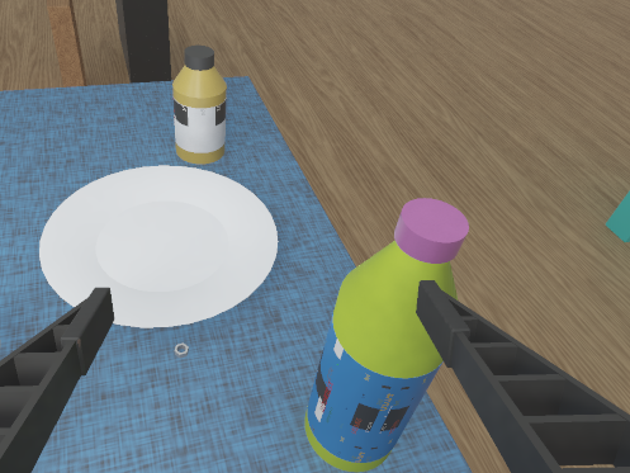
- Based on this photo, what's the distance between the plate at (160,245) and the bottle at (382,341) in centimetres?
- 27.8 centimetres.
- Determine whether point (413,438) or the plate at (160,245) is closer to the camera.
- Point (413,438).
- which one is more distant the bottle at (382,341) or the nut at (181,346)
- The nut.
